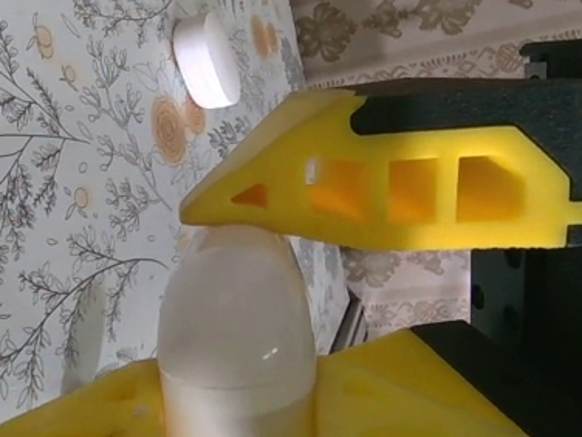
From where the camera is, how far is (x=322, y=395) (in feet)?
0.26

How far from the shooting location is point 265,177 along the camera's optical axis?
102 millimetres

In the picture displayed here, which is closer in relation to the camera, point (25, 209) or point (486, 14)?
point (25, 209)

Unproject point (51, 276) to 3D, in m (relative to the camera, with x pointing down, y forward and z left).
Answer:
(0.023, 0.229, 0.093)

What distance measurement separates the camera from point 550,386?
133 mm

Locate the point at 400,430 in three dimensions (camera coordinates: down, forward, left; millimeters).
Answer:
(24, 73, -12)

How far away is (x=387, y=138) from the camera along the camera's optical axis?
3.82 inches

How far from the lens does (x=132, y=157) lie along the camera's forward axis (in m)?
0.30

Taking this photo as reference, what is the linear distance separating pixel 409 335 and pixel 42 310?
0.457 feet

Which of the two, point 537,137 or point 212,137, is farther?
point 212,137

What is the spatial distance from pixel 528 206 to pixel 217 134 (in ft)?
1.06

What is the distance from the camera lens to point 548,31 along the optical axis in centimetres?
63.7

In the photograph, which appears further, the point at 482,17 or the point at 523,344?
the point at 482,17

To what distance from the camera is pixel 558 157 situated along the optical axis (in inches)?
3.80

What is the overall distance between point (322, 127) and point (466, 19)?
24.26 inches

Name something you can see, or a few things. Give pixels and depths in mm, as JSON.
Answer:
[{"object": "charging case", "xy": [234, 389], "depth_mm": 73}, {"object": "small round white disc case", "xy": [206, 58], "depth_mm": 348}]

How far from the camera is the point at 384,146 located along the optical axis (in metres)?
0.10

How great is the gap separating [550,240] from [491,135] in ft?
0.06
